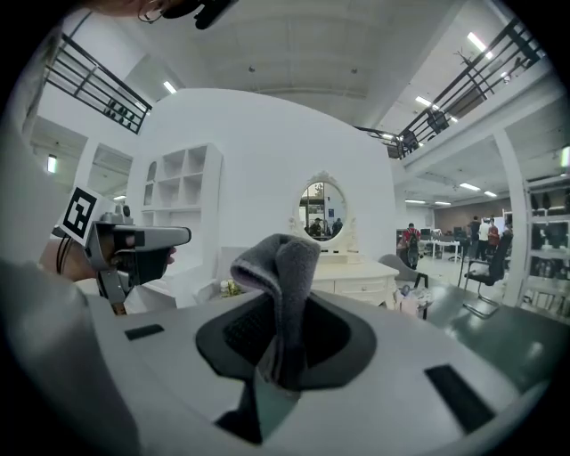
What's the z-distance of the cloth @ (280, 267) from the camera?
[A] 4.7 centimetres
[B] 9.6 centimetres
[B]
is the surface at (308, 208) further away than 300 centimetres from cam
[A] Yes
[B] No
[B]
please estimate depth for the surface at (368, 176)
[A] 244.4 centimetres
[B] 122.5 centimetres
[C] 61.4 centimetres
[B]
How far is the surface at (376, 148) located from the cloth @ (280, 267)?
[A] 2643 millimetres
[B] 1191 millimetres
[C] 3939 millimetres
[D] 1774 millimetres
[D]
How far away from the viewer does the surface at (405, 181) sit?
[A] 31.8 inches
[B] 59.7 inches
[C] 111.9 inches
[C]
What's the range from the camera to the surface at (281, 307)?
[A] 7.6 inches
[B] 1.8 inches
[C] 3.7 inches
[C]
